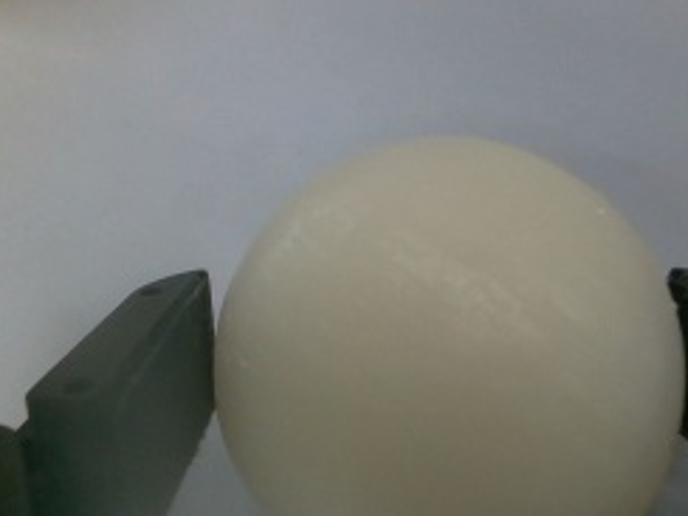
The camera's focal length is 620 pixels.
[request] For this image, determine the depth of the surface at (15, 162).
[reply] 14.4 centimeters.
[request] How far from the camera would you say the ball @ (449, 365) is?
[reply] 6.6 centimeters.
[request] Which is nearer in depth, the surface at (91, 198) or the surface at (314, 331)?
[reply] The surface at (314, 331).
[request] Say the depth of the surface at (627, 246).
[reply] 7.4 centimeters.
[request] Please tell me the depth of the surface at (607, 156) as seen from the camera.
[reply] 12.2 centimeters.
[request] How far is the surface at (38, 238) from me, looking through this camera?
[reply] 13.8 centimeters.
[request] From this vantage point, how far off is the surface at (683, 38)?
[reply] 12.5 centimeters.
